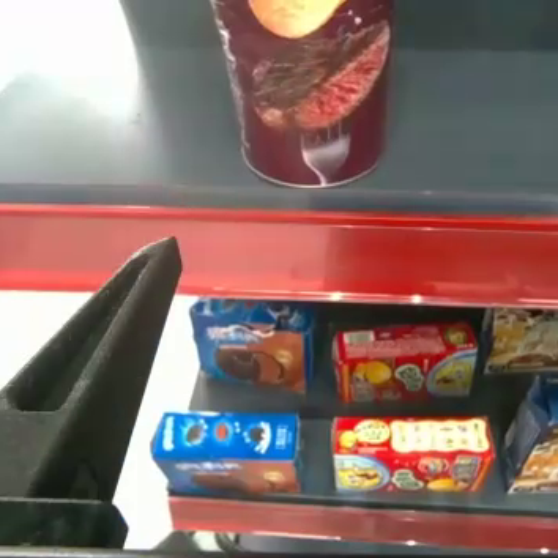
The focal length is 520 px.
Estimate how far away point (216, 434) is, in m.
0.454
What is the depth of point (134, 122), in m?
0.252
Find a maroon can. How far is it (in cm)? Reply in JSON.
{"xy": [305, 46], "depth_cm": 17.2}
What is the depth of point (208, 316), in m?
0.500
